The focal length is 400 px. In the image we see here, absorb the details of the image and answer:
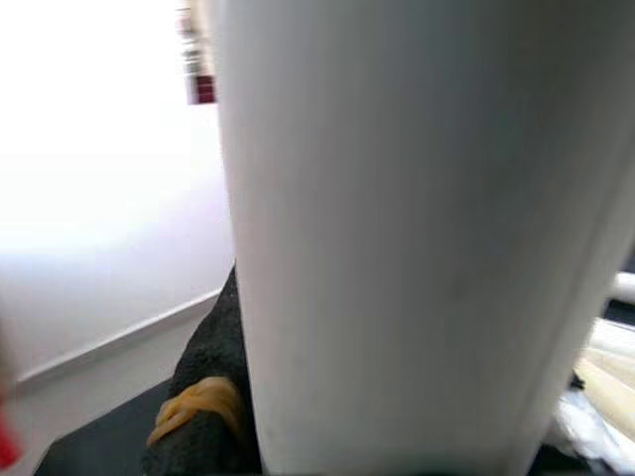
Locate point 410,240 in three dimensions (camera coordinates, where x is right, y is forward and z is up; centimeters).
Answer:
(1.2, 5.3, -0.1)

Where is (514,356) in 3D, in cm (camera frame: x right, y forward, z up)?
(2.9, 5.9, -1.9)

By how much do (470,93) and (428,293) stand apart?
0.027 meters

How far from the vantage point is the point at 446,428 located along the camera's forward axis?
6.2 centimetres

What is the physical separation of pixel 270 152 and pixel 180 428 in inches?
1.94

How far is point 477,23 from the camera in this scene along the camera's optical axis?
0.157 feet

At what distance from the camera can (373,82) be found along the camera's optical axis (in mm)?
50

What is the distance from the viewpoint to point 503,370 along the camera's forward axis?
0.194 ft

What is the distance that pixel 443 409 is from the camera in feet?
0.198

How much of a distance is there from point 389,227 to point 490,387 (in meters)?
0.030

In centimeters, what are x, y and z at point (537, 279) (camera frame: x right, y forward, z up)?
(3.0, 5.5, -0.7)

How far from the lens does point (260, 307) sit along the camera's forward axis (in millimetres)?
63

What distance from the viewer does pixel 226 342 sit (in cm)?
7.5

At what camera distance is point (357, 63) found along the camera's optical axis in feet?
0.163

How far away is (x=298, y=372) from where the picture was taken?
0.062 m

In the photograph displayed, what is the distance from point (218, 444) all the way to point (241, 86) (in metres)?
0.057

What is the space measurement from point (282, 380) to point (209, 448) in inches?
0.66
